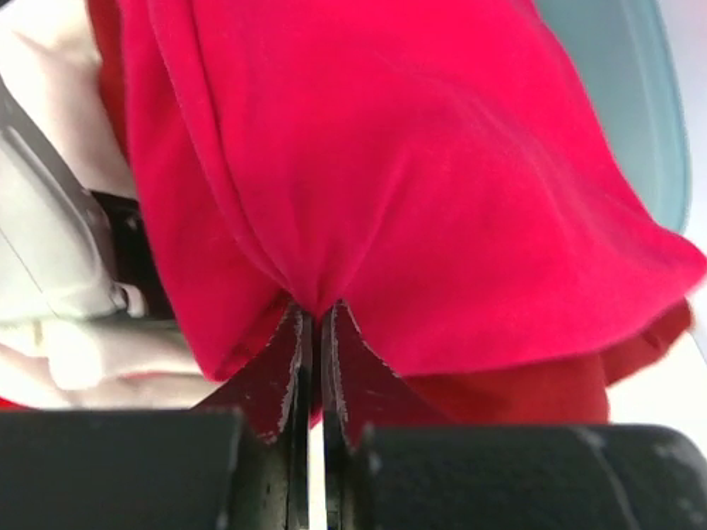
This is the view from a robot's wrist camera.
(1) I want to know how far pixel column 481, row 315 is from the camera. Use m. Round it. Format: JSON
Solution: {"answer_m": 0.17}
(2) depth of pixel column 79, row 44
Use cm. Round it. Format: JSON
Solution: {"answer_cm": 16}
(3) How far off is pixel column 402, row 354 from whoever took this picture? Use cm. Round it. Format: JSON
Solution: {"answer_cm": 16}
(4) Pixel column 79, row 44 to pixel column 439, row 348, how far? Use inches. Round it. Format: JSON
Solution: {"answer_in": 6}
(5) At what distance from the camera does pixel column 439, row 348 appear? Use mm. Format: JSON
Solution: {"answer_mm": 165}
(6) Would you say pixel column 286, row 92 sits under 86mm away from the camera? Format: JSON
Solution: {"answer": false}
